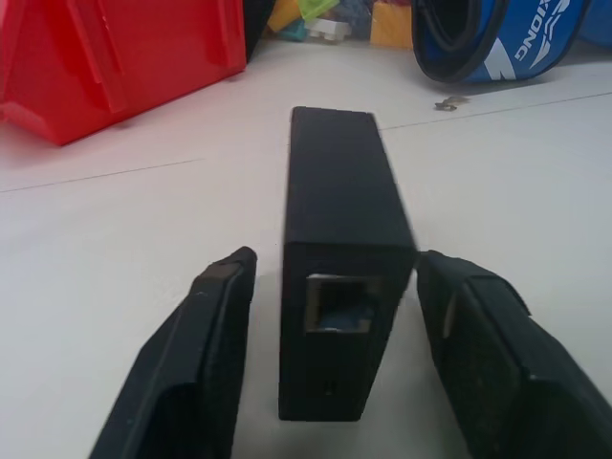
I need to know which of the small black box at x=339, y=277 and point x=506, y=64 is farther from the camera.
Point x=506, y=64
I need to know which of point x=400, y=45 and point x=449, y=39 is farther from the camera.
Point x=400, y=45
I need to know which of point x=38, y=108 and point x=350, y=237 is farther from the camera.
Point x=38, y=108
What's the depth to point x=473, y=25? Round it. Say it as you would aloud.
Twenty-one centimetres
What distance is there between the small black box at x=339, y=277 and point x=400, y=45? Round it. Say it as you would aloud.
Thirty-four centimetres
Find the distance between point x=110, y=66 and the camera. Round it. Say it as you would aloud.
Twenty-two centimetres
